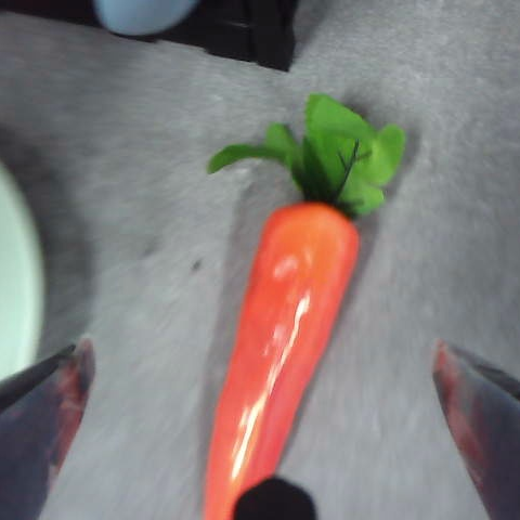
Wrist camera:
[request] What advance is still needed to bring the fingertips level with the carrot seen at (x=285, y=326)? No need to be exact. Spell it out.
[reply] five centimetres
